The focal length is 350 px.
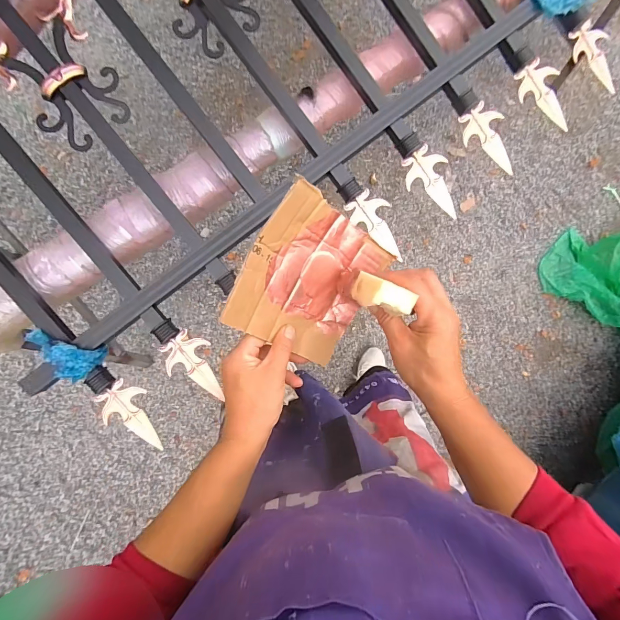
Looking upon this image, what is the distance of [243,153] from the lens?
63.4 cm

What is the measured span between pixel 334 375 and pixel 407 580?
3.341 feet

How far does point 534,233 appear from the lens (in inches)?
50.27

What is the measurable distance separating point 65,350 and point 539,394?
143.8 centimetres

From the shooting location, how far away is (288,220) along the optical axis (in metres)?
0.34

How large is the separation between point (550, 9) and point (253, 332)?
2.544 feet

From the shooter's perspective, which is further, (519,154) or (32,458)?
(519,154)

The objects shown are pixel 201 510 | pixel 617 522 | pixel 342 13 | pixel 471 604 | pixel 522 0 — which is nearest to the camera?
pixel 471 604

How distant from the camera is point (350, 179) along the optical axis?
0.61 metres

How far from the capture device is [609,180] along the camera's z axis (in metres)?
1.30

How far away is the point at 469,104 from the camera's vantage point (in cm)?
62.8

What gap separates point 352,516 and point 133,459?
1144mm

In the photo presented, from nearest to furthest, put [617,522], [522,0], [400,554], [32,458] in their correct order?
1. [400,554]
2. [522,0]
3. [617,522]
4. [32,458]

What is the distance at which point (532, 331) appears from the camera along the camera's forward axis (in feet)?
4.20

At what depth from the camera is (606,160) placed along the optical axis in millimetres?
1290

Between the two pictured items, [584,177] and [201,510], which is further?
[584,177]

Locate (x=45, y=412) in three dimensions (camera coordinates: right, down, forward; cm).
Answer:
(-84.1, 32.7, 112.2)

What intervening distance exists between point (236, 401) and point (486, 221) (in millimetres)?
1236

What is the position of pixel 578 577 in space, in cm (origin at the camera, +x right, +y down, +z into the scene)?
(20.1, 20.1, 26.5)

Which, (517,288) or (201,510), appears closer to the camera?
(201,510)

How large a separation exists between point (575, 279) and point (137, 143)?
1605 millimetres

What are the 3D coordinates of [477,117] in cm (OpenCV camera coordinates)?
(30.5, -35.0, 64.0)

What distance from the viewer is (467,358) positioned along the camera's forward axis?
4.168ft
